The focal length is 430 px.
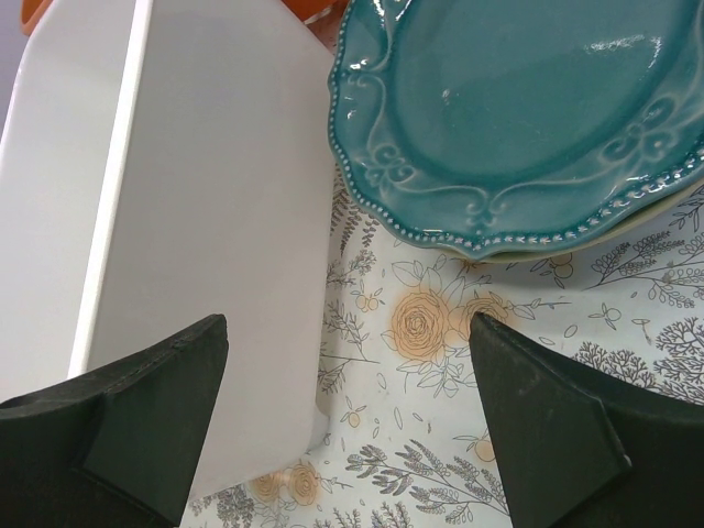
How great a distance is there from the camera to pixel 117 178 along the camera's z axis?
168 millimetres

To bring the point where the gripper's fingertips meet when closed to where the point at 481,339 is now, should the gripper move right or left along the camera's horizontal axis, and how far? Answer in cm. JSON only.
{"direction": "right", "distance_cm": 4.2}

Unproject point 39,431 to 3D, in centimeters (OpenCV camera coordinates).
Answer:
(-4.4, 2.3, 6.0)

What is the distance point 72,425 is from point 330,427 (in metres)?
0.24

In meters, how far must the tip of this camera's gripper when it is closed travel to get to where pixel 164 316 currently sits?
0.09

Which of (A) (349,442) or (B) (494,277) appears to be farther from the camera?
(A) (349,442)

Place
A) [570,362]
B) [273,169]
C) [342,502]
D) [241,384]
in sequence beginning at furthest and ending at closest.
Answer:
[342,502] > [273,169] > [241,384] > [570,362]

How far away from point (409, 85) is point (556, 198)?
10.8 cm

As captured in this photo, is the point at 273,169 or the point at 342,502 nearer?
the point at 273,169

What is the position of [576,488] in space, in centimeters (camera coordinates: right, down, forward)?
(4.1, 4.0, 7.8)

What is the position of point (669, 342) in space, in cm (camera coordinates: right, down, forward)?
(13.4, 3.1, 18.0)

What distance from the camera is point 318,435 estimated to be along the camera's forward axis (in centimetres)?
28.3

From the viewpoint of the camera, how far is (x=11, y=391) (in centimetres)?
35.1

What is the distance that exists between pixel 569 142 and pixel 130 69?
7.21 inches

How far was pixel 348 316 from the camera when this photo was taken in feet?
0.98

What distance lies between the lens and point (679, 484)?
0.06 m

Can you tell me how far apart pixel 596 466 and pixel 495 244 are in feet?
0.37

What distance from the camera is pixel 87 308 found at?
0.16 metres

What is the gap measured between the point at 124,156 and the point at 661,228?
0.755 ft

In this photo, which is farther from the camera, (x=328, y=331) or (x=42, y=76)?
(x=42, y=76)

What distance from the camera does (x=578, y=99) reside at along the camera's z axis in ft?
0.56

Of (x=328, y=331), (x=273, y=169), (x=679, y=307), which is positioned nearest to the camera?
(x=679, y=307)

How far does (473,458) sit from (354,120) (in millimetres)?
193

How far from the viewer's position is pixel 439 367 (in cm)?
24.7

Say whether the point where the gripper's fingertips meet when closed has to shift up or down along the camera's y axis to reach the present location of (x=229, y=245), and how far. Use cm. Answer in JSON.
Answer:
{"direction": "up", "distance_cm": 3.1}

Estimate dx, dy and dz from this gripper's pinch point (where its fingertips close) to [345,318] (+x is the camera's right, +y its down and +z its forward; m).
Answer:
(-0.003, 0.015, 0.150)

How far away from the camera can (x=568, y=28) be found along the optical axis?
6.95 inches
